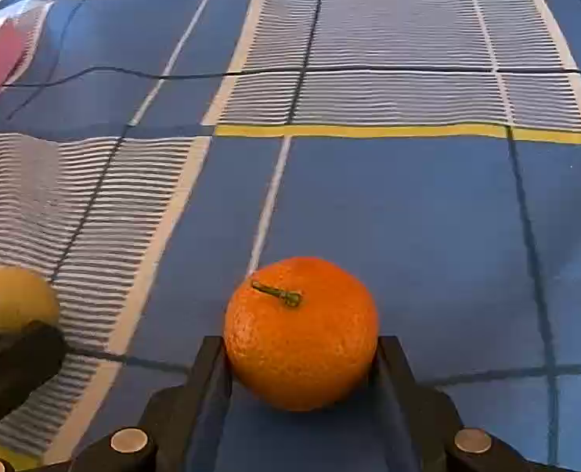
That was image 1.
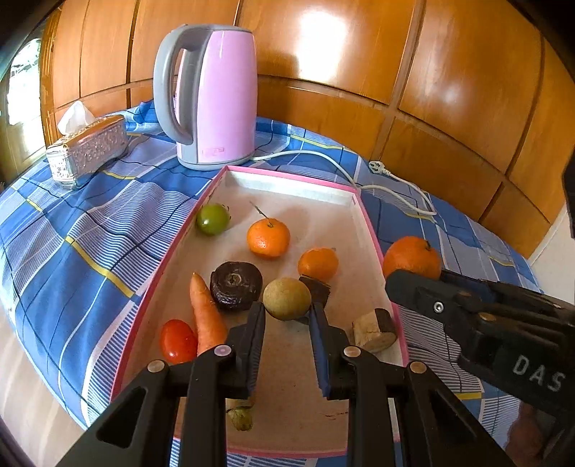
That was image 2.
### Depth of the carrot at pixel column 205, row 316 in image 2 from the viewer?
13.1cm, roughly.

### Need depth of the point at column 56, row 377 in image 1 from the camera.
The depth is 14.2cm.

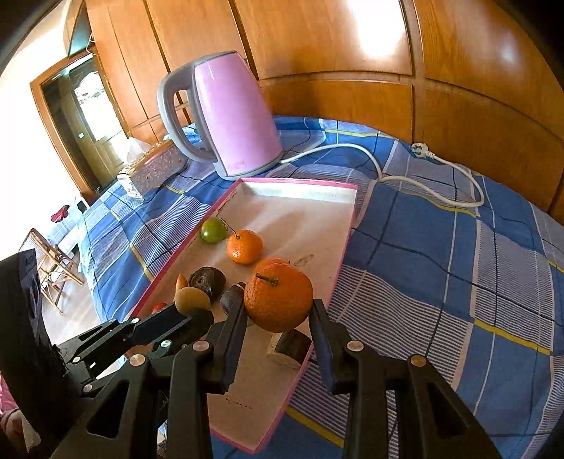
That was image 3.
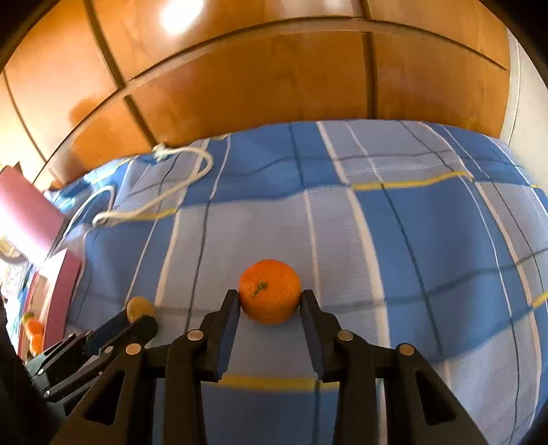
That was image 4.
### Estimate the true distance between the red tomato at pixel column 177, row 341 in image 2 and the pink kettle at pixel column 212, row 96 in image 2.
Close to 30.0cm.

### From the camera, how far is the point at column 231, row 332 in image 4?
Estimated at 9.0cm.

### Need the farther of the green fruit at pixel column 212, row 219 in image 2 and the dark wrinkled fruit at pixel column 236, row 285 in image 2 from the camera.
the green fruit

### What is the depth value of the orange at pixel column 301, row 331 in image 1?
Looks like 10.4cm.

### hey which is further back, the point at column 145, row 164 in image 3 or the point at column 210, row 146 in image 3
It's the point at column 145, row 164 in image 3.

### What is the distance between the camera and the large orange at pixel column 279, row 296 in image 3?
The camera is 10.3cm from the large orange at pixel column 279, row 296 in image 3.

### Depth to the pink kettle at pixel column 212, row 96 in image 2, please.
Around 25.6cm.

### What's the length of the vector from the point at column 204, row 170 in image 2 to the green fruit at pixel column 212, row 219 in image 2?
I'd say 16.2cm.

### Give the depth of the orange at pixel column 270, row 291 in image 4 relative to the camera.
The depth is 11.0cm.

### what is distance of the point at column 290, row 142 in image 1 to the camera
Roughly 19.6cm.

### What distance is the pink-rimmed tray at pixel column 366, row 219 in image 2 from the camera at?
The depth is 24.8cm.

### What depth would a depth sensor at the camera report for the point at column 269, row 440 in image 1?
I'd estimate 12.1cm.

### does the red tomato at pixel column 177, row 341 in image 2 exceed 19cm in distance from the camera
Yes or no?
no

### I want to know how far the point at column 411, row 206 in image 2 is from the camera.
33.1cm from the camera.

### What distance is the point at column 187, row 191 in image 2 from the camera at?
I'd estimate 27.9cm.

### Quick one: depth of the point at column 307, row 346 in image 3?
Looks like 14.6cm.

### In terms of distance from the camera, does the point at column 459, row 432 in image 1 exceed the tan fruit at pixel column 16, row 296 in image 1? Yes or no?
no

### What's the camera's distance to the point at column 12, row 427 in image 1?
It's roughly 13.1cm from the lens.

